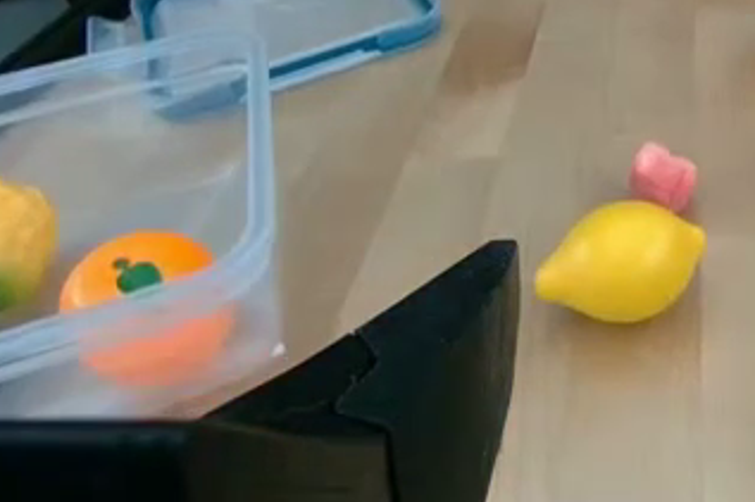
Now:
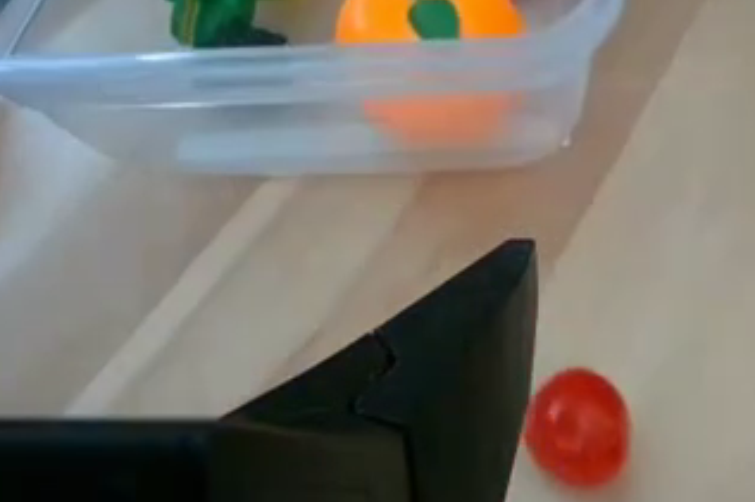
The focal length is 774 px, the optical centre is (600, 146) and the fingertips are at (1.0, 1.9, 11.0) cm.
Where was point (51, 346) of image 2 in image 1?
out of view
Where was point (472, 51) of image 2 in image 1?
[169, 289]
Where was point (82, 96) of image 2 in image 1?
out of view
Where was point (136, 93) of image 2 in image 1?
out of view
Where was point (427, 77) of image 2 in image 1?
[135, 319]
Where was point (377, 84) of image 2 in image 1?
[94, 334]
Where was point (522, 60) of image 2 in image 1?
[213, 284]
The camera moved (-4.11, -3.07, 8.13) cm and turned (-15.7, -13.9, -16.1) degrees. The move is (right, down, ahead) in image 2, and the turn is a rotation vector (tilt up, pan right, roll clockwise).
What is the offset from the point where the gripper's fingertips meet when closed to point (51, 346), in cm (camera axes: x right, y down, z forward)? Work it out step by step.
Same point in image 1: out of view, so can't triangulate
Depth: about 20.0 cm
Right of the camera: about -14.4 cm
Down from the camera: about 5.2 cm
From the fingertips = (right, down, depth) - fingertips = (-14.4, 5.2, 20.0) - (1.0, 1.9, 11.0) = (-15.4, 3.3, 9.0) cm
Would closing now pinch that exact spot? no
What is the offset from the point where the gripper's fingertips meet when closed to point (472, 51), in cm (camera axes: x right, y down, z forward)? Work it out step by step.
Same point in image 1: (169, 289)
Lens distortion: too large to triangulate
Depth: about 16.6 cm
Right of the camera = (x - centre x) * depth / focal length = (472 - 600) * 16.6 / 774 = -2.7 cm
Down from the camera = (y - centre y) * depth / focal length = (51 - 146) * 16.6 / 774 = -2.0 cm
From the fingertips = (right, down, depth) - fingertips = (-2.7, -2.0, 16.6) - (1.0, 1.9, 11.0) = (-3.7, -3.9, 5.6) cm
Would closing now pinch that exact spot? no
